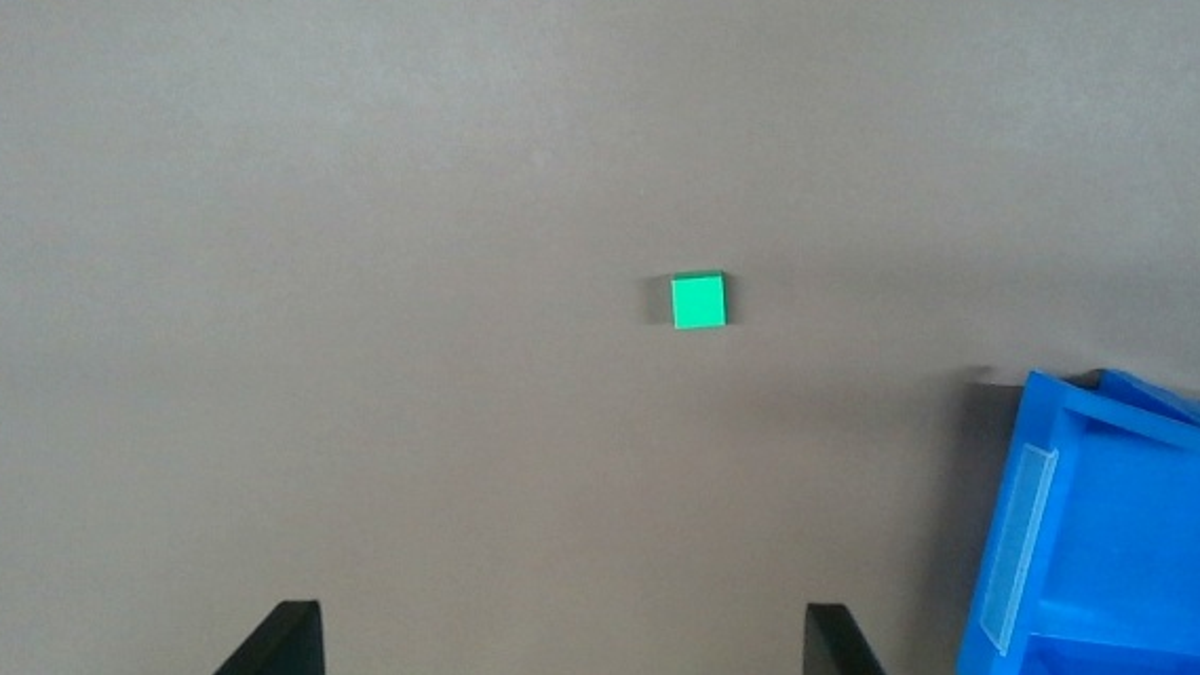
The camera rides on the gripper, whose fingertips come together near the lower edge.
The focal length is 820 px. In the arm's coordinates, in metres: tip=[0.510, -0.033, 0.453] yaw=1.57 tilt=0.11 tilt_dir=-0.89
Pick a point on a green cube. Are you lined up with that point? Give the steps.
Green cube: at (697, 292)
Going straight down, the gripper lands at: (653, 336)
Error right in the picture ~ 0.032 m
Error up in the picture ~ 0.035 m
Picture right, in the arm's axes = (cos(yaw), sin(yaw)) = (cos(1.57), sin(1.57)) = (0.001, 1.000)
Picture up, in the arm's axes = (-sin(yaw), cos(yaw)) = (-1.000, 0.001)
Move = error right * picture right + error up * picture up = 0.032 * (0.001, 1.000) + 0.035 * (-1.000, 0.001) = (-0.035, 0.032) m
Target = tip + move = (0.510, -0.033) + (-0.035, 0.032) = (0.475, -0.001) m
Length of the move = sqrt((-0.035)**2 + 0.032**2) = 0.047 m
Lined up (within 0.02 m)? 0.047 >= 0.02, so no
